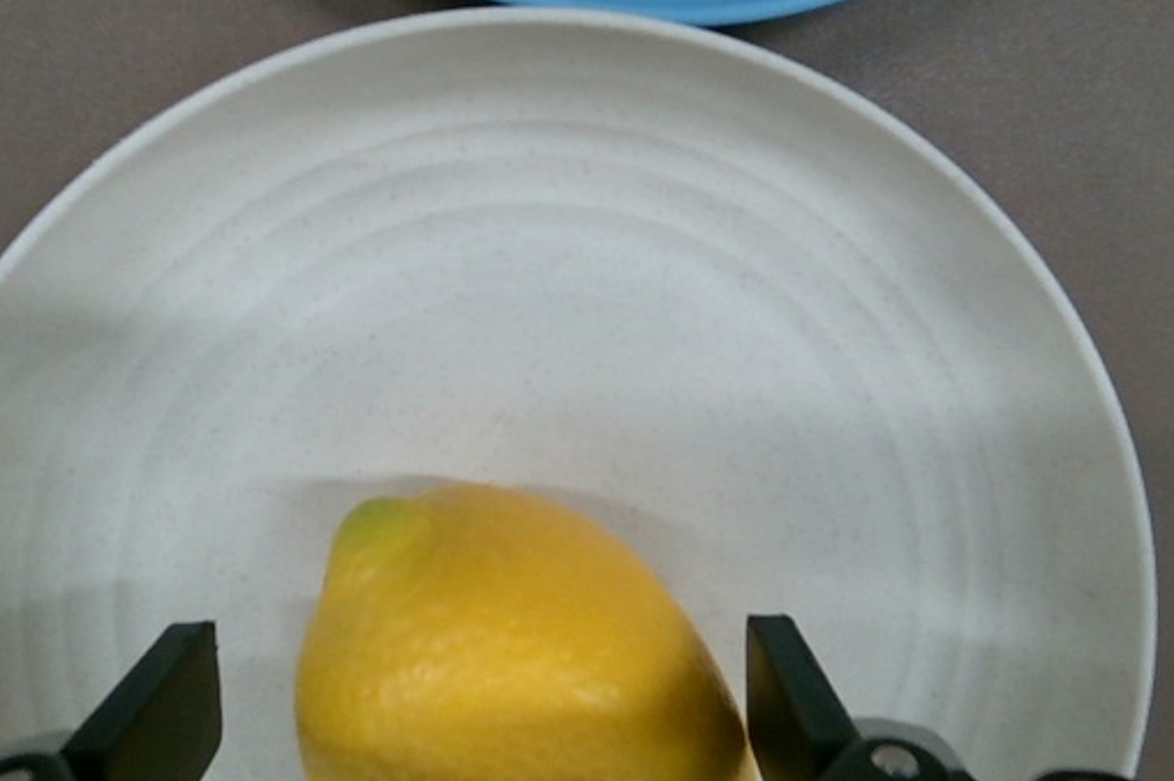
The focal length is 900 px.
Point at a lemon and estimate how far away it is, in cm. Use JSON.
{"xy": [514, 696], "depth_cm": 12.3}
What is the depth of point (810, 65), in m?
0.179
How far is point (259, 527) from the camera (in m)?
0.172
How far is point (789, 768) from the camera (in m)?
0.122
